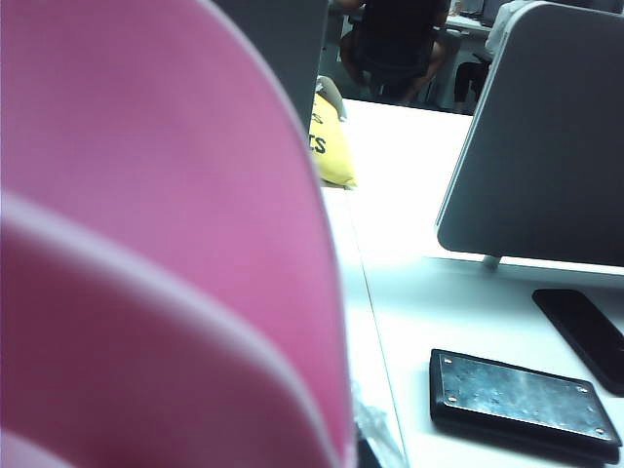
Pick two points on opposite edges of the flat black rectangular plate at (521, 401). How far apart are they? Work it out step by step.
Actual size ≈ 7.8 cm
Opposite edges: (515, 448), (532, 371)
Size in the image = √((532 − 515)² + (448 − 371)²) = 79 px
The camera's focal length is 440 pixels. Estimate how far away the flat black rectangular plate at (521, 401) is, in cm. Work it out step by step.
Distance = focal length × actual size ÷ size in the image = 440 × 7.8 ÷ 79 = 43.4 cm
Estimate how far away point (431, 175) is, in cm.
89.8
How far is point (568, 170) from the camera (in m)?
0.550
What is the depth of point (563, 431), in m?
0.402
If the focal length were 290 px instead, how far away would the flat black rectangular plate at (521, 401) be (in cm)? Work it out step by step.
Distance = focal length × actual size ÷ size in the image = 290 × 7.8 ÷ 79 = 28.6 cm
